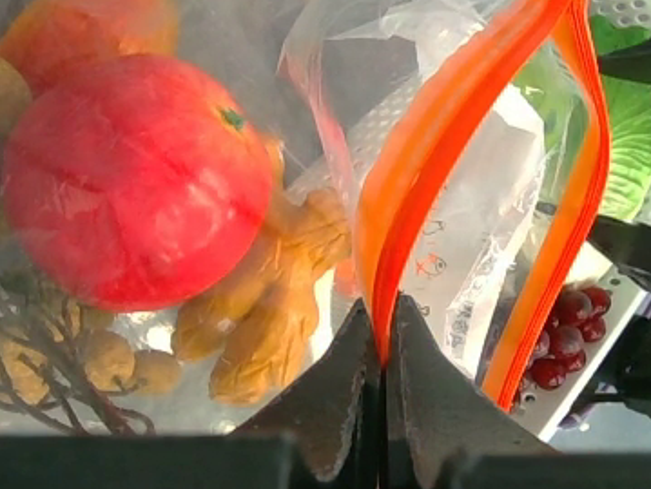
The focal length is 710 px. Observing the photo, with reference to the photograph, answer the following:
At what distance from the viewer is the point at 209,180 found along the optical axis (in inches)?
8.92

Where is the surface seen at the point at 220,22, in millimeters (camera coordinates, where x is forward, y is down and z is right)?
(338, -105, -49)

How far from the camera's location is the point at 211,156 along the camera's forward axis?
0.749 ft

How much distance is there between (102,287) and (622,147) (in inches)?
13.33

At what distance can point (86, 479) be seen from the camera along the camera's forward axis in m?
0.035

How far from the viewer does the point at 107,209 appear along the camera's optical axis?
21.9cm

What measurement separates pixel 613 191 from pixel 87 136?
0.332m

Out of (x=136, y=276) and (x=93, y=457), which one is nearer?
(x=93, y=457)

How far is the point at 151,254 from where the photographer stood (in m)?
0.224

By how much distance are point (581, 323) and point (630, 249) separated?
0.184m

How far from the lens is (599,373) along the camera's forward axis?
541 mm

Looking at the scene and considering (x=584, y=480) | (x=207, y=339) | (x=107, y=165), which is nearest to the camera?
(x=584, y=480)

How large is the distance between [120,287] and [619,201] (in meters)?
0.328

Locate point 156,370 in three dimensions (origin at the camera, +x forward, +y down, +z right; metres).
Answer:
(0.271, 0.046, -0.062)

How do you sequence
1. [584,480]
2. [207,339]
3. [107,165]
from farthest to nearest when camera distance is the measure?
[207,339] → [107,165] → [584,480]

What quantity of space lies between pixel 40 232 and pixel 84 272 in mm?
18

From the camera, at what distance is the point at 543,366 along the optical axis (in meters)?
0.457

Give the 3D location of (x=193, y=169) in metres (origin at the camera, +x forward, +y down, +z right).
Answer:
(0.224, -0.023, -0.040)

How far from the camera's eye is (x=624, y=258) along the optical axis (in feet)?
0.945

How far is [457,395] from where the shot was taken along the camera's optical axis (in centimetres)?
9.3

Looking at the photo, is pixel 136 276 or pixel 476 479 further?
pixel 136 276

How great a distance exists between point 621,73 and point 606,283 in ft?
0.578
